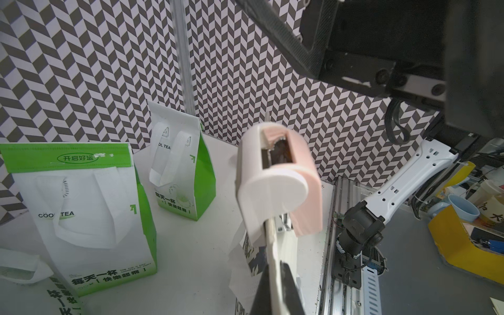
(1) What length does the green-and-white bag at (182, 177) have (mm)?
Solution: around 249 mm
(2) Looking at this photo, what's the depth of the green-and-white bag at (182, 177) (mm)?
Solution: 396 mm, roughly.
